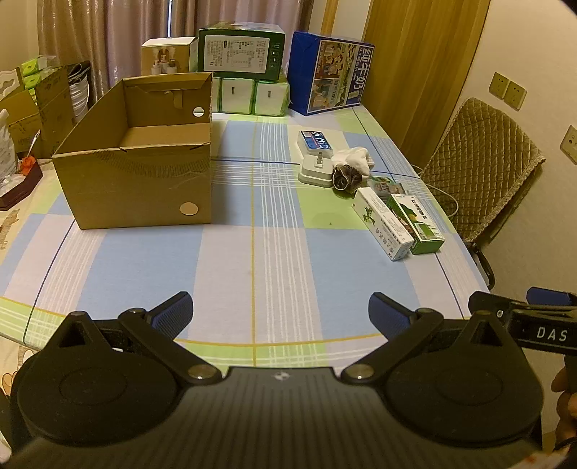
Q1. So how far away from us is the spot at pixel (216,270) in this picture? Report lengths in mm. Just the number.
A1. 320

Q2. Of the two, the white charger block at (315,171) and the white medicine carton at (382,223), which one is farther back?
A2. white charger block

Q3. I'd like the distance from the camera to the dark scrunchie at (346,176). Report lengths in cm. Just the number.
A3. 43.8

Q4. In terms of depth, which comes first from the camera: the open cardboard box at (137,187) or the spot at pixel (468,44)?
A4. open cardboard box at (137,187)

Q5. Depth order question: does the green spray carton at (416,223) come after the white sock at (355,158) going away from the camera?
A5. No

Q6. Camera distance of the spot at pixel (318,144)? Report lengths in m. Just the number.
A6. 0.518

